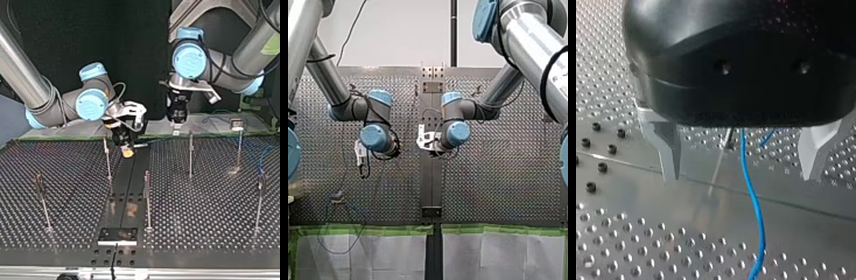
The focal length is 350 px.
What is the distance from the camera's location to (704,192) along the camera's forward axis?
1.264 ft

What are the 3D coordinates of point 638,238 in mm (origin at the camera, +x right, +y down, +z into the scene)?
(-71, 90, 322)

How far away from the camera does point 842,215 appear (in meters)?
0.40

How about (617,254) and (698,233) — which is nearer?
(617,254)

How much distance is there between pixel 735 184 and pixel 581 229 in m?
0.17

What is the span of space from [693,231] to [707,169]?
9.0 centimetres

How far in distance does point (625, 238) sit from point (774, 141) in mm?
246

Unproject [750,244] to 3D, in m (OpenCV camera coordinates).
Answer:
(0.034, 0.102, 0.345)

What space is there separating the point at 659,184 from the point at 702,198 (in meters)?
0.05

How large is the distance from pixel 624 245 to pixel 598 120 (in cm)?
18.2

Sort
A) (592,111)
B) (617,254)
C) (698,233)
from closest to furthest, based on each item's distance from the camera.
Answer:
1. (617,254)
2. (698,233)
3. (592,111)

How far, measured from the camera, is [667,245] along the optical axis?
1.060ft

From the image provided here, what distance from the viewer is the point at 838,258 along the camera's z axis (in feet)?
1.16

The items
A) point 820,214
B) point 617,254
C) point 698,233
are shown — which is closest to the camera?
point 617,254

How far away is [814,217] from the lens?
0.39 meters

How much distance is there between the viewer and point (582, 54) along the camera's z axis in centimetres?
54.8

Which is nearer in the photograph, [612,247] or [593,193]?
[612,247]

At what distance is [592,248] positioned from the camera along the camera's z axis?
30.4 centimetres

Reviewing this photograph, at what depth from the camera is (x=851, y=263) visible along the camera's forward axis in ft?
1.16

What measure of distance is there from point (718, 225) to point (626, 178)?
0.11 metres

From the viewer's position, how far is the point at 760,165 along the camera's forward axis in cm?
44.0

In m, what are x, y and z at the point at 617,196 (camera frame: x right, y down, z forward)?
(-0.099, 0.057, 0.354)
